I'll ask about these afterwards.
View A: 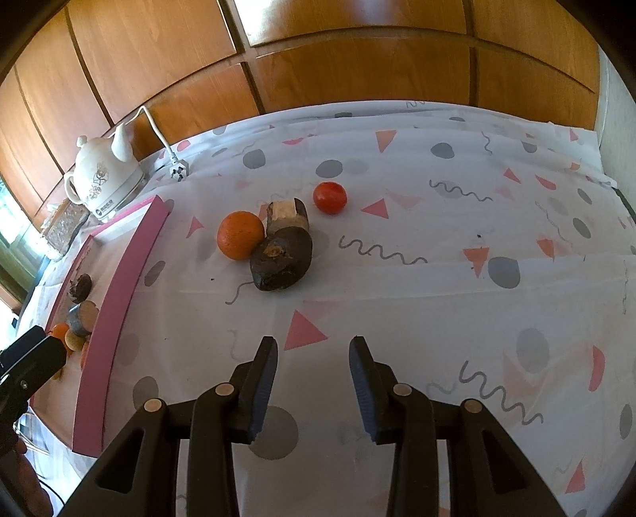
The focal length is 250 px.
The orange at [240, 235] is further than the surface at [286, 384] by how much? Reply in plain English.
The orange at [240, 235] is 4.7 centimetres farther back.
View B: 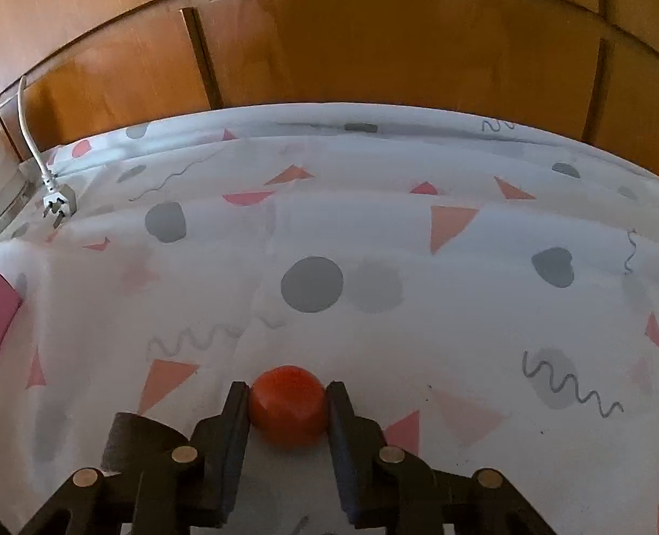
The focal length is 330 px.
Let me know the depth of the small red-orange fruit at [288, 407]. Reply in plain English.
It's about 10.2 centimetres away.
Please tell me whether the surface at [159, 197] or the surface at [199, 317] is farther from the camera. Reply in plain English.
The surface at [159, 197] is the more distant one.
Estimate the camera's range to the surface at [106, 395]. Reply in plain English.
12.1 centimetres, roughly.
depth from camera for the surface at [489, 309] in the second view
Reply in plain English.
The camera is 15.0 centimetres from the surface at [489, 309] in the second view.
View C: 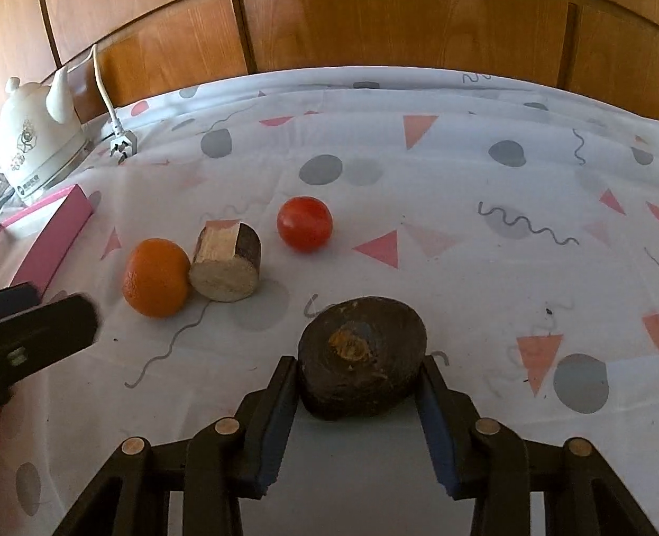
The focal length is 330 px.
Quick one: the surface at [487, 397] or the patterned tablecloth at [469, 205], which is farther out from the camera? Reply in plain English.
It would be the patterned tablecloth at [469, 205].
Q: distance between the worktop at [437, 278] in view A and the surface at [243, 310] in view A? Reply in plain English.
About 13.7 centimetres apart.
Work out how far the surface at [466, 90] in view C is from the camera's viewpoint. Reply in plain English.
Looks like 29.7 centimetres.
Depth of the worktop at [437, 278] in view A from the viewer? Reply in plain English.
15.2 centimetres.
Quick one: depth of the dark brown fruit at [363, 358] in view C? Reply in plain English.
Close to 10.2 centimetres.
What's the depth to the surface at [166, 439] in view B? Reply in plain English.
Looks like 9.1 centimetres.
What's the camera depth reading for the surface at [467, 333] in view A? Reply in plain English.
12.4 centimetres or so.
